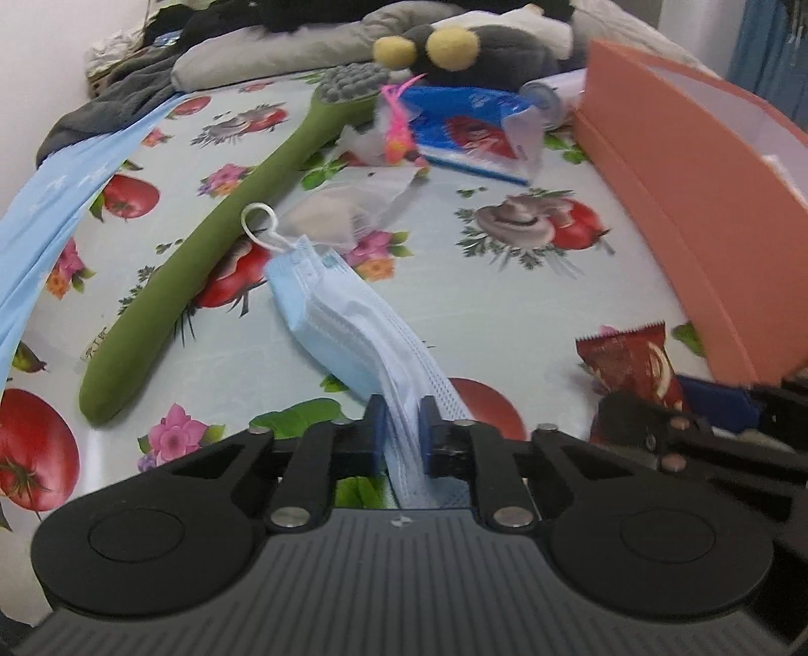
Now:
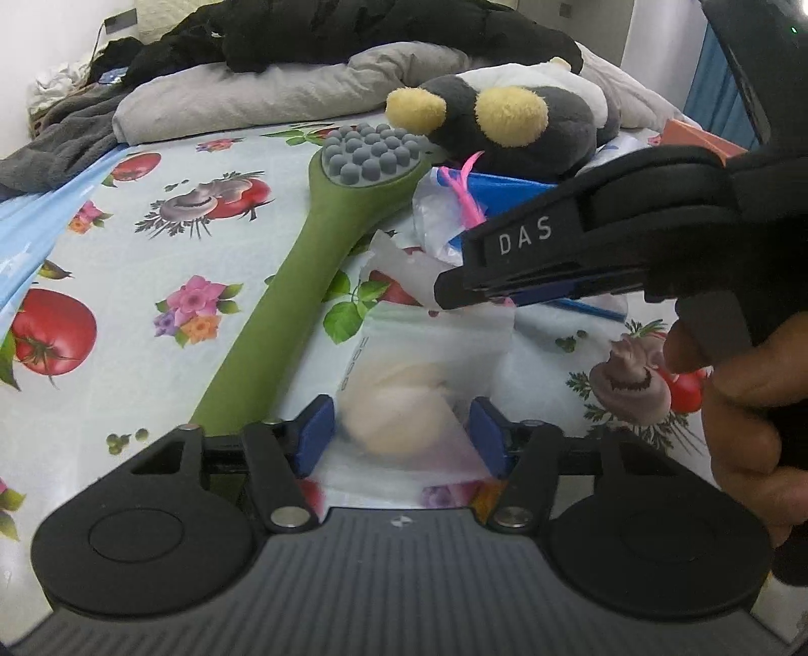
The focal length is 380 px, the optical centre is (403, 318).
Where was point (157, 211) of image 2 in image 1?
[207, 132]
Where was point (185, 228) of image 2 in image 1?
[225, 140]
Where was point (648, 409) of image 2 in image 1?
[525, 238]
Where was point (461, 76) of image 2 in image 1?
[434, 24]
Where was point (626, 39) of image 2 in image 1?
[662, 3]
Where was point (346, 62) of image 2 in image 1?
[361, 20]
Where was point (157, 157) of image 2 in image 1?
[208, 99]
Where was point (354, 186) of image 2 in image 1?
[334, 103]
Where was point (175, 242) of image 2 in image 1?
[218, 148]
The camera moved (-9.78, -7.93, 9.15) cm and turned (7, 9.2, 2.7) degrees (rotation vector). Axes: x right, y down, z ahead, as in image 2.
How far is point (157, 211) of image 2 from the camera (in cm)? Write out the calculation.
In image 1: (207, 132)
Lens distortion: too large to triangulate
Depth by eye ≈ 27.4 cm
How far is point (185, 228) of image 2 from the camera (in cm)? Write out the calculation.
In image 1: (225, 140)
Lens distortion: too large to triangulate
Depth by eye ≈ 25.9 cm
